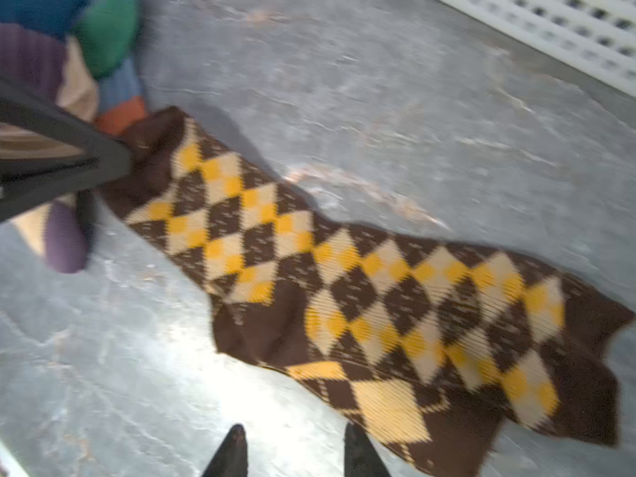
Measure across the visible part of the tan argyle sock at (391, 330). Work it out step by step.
Actual span: about 28.2 cm
Opposite edges: (119, 217), (615, 424)
Span in pixels = sqrt((615 - 119)^2 + (424 - 217)^2) = 537 px
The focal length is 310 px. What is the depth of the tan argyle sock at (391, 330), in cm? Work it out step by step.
Distance from the camera = focal length * actual span / span in pixels = 310 * 28.2 / 537 = 16.3 cm
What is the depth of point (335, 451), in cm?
18.3
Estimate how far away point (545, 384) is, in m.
0.151
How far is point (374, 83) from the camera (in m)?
0.196
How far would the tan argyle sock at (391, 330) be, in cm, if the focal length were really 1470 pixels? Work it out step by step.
Distance from the camera = focal length * actual span / span in pixels = 1470 * 28.2 / 537 = 77.2 cm
